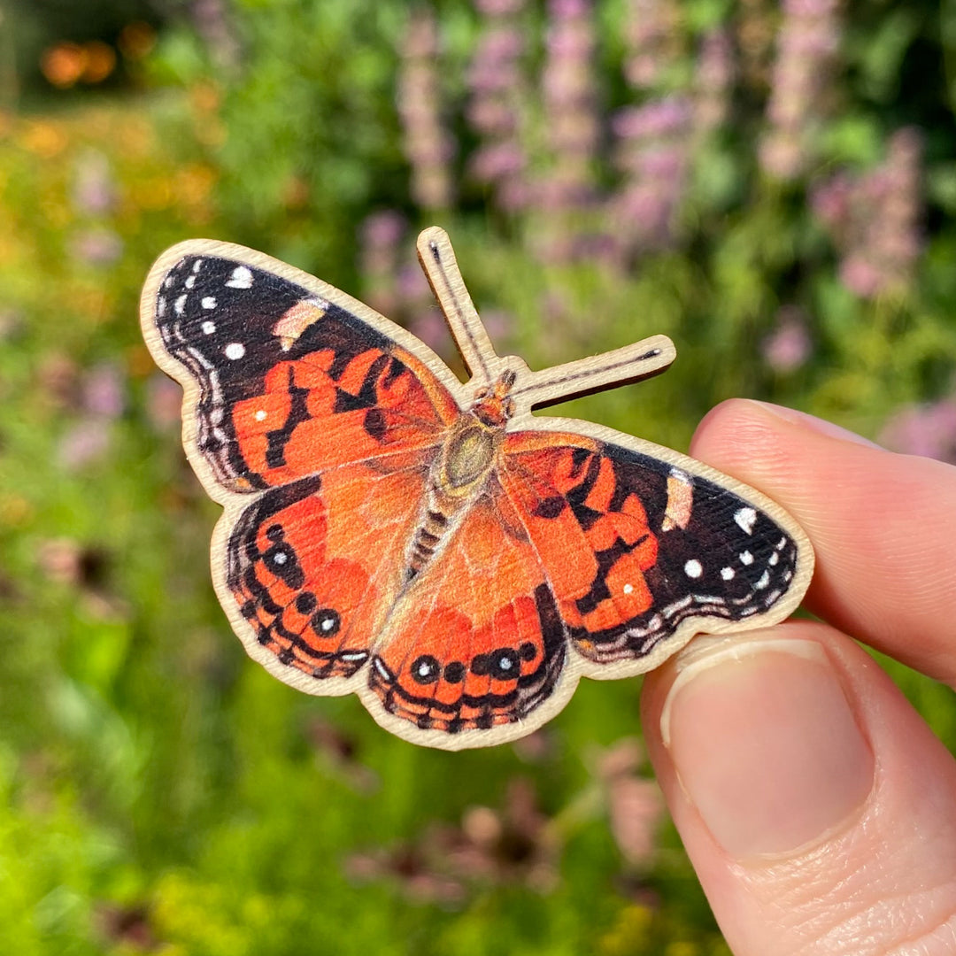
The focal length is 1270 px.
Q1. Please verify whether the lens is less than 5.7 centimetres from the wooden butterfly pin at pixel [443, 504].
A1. No.

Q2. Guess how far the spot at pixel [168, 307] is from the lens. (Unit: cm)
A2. 8.7 centimetres.

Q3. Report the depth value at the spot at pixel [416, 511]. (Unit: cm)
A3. 8.8 centimetres.

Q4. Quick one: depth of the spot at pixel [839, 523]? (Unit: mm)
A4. 103 millimetres.

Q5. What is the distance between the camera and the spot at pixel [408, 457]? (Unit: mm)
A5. 89 millimetres.

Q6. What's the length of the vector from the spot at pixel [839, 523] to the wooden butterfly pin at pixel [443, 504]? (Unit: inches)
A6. 1.4 inches.

